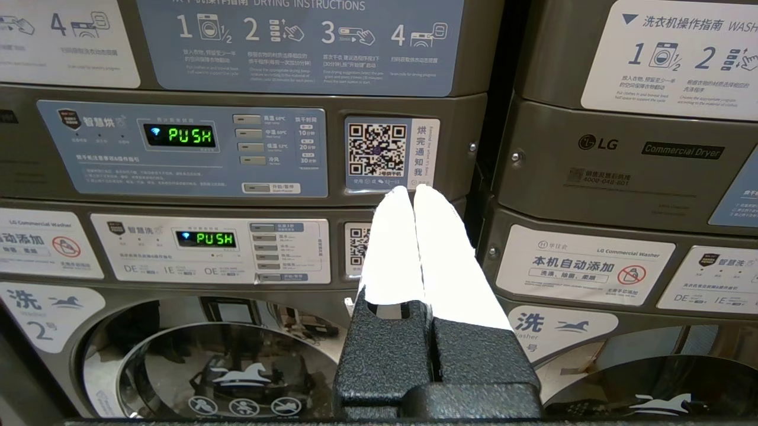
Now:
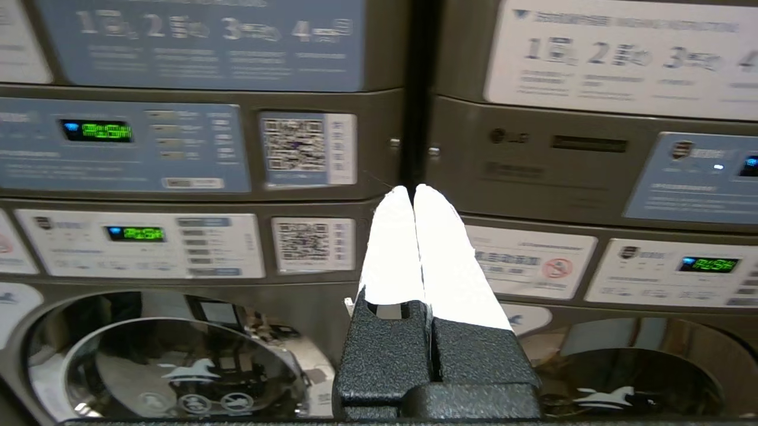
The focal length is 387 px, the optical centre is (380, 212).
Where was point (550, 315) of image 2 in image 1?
[617, 321]
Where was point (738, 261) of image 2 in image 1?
out of view
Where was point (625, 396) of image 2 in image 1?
[682, 403]
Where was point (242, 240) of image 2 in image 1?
[313, 245]
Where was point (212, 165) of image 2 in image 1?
[292, 170]
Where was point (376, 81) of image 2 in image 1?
[464, 86]
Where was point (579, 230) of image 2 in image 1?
[659, 237]
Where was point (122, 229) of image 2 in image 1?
[194, 235]
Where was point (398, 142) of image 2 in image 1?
[474, 147]
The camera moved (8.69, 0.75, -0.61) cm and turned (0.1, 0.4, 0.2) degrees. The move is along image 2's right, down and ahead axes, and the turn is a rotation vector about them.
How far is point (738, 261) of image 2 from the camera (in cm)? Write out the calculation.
In image 1: out of view, so can't triangulate
Estimated depth ≈ 46.4 cm
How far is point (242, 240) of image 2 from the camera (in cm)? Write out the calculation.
In image 1: (313, 245)
Lens distortion: small
Corrected for the turn = (313, 245) rotated by (-0.1, -0.4, -0.2) degrees = (310, 246)
Shift in x = 310 - 242 = 68 px
Pixels from centre = 310 - 380 = -70 px
Depth = (focal length · move right - pixels from centre · move ahead) / shift = (387 · 8.69 - (-70) · (-0.61)) / 68 = (3363.03 - 42.7) / 68 = 3320.33 / 68 = 48.8 cm
